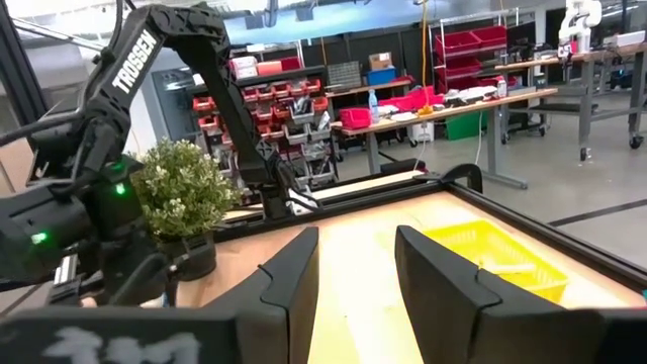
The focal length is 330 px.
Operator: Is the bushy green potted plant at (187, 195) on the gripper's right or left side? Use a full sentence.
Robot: In this image, the bushy green potted plant at (187, 195) sits on the gripper's left.
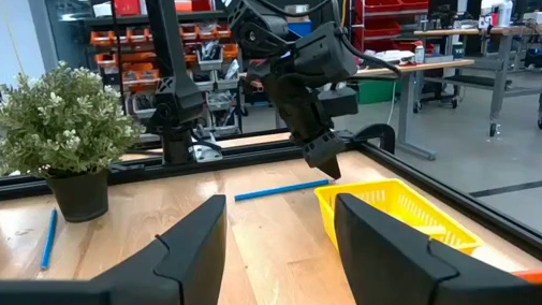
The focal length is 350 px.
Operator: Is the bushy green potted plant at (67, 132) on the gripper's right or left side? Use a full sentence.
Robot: In this image, the bushy green potted plant at (67, 132) sits on the gripper's left.
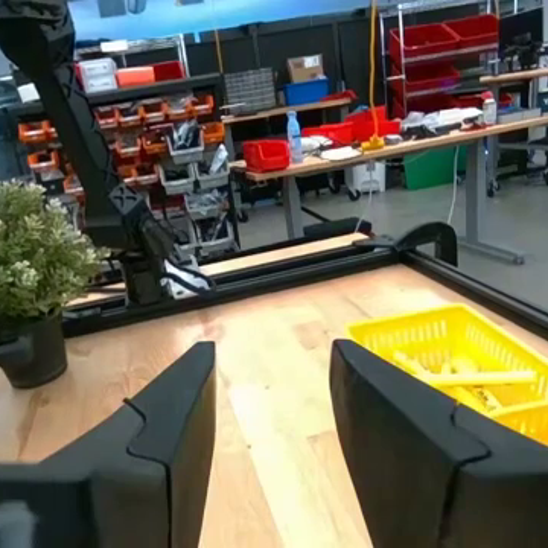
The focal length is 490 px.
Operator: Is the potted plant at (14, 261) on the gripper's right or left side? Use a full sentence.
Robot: In this image, the potted plant at (14, 261) sits on the gripper's left.
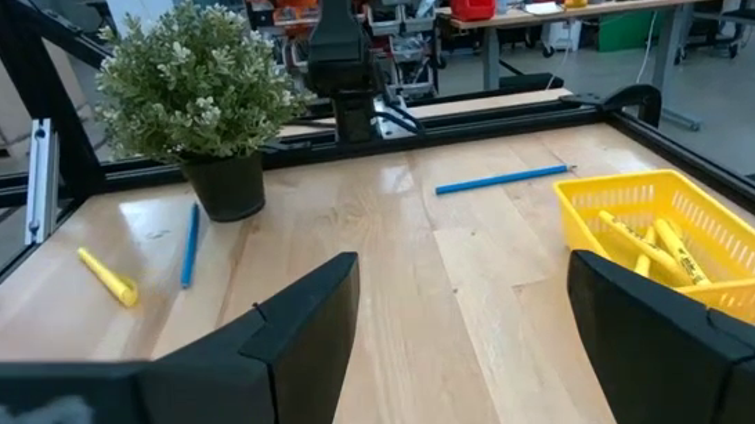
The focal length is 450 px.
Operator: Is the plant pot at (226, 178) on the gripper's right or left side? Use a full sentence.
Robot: In this image, the plant pot at (226, 178) sits on the gripper's left.
